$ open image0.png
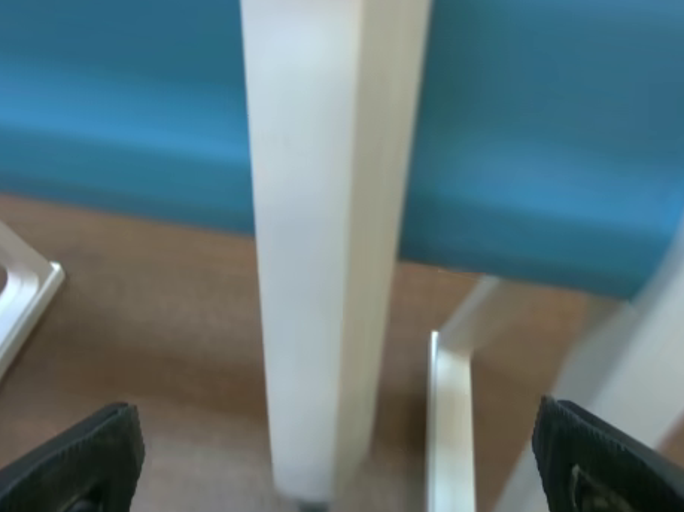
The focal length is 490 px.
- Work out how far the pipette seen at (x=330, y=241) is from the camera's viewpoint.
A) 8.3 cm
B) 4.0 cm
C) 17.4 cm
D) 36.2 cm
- A) 8.3 cm
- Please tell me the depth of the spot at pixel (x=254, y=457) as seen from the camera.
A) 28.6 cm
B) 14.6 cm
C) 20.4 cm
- A) 28.6 cm
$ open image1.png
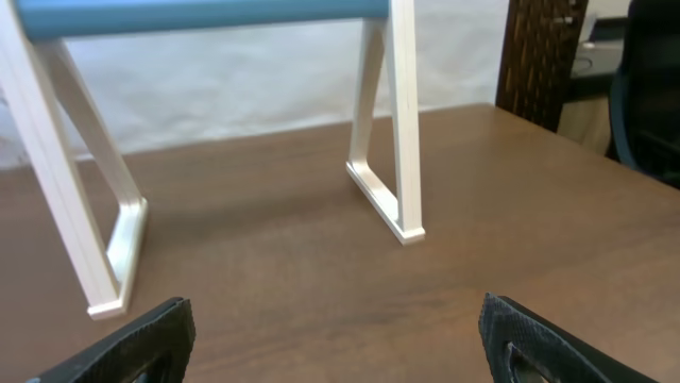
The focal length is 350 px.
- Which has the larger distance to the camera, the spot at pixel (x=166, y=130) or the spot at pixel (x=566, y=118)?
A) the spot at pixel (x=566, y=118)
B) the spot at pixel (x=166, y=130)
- A) the spot at pixel (x=566, y=118)
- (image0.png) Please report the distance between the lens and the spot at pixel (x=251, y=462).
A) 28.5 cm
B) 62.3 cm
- A) 28.5 cm
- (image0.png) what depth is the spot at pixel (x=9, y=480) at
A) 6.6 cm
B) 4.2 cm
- A) 6.6 cm
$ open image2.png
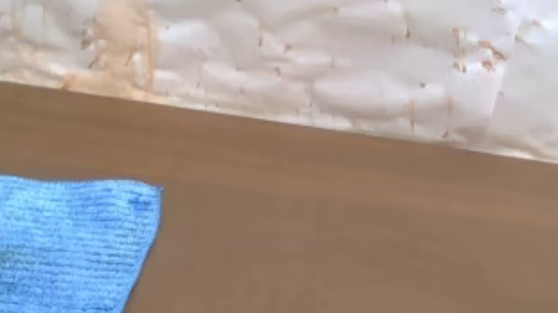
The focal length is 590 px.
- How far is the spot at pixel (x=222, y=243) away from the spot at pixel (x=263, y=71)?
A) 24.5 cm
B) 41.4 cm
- A) 24.5 cm
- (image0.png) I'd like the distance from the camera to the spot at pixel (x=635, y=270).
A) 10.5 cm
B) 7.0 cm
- A) 10.5 cm
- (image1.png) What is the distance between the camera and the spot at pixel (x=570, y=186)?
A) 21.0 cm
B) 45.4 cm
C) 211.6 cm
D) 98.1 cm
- B) 45.4 cm
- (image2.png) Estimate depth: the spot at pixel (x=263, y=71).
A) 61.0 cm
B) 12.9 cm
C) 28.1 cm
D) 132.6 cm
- A) 61.0 cm
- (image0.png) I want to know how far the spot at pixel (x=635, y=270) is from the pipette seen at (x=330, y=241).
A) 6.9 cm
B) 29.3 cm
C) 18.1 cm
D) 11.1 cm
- A) 6.9 cm
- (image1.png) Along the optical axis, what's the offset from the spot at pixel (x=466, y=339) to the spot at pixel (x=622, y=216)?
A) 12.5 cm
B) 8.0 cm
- A) 12.5 cm
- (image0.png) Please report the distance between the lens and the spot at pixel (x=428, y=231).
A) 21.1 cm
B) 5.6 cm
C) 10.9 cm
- C) 10.9 cm
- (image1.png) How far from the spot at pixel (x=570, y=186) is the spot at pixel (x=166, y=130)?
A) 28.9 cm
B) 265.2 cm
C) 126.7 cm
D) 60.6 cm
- D) 60.6 cm
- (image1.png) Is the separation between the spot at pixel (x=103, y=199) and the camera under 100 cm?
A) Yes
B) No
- A) Yes
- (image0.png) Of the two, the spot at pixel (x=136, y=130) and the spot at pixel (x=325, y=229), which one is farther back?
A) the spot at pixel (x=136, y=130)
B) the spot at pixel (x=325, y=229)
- A) the spot at pixel (x=136, y=130)
